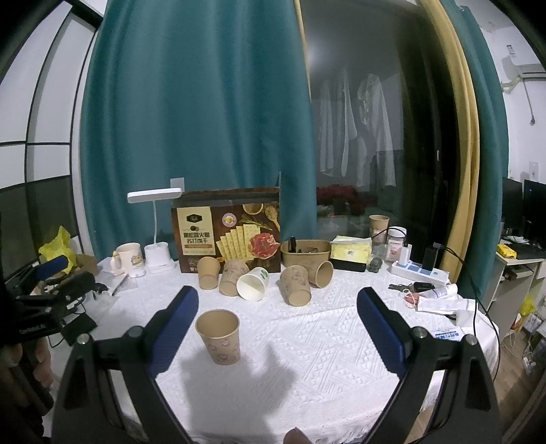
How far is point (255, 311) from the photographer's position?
0.455m

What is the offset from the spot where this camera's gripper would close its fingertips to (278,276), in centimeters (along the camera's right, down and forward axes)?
(0.9, 10.6, 48.7)

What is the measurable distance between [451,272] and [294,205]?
34.67 inches

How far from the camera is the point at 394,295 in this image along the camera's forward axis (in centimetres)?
46.0

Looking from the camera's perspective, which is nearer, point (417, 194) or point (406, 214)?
point (417, 194)

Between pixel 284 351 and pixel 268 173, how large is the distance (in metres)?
0.542

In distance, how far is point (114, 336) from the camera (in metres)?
0.313

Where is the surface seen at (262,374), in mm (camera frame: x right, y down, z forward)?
(-22, 241, 284)

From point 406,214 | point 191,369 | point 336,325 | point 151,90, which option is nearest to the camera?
point 191,369

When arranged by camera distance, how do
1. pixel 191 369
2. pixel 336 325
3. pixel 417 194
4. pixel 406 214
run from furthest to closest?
pixel 406 214 → pixel 417 194 → pixel 336 325 → pixel 191 369

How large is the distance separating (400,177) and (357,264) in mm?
903

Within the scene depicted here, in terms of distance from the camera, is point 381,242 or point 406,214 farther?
point 406,214

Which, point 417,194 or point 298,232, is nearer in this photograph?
point 298,232

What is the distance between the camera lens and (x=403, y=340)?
6.2cm

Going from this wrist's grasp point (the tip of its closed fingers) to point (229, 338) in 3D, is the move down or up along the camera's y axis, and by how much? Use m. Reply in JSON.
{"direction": "down", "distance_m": 0.129}

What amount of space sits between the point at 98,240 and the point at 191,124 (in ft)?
1.999

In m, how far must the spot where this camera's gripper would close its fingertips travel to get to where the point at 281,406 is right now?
0.241

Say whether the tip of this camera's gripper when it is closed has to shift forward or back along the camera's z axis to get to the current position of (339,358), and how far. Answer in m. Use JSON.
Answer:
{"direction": "forward", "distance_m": 0.179}

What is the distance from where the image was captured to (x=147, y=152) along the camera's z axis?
613 mm

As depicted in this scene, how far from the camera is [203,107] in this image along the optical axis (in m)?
0.582

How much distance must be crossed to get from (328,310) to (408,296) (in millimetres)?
214

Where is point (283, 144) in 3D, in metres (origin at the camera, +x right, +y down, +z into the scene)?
(0.025, -0.264, 0.626)

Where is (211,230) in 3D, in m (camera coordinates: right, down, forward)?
(-0.188, 0.007, 0.596)

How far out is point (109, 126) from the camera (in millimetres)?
555

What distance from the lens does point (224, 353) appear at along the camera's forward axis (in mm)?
288

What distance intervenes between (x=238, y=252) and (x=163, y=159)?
42.3cm

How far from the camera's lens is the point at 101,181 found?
0.616 m
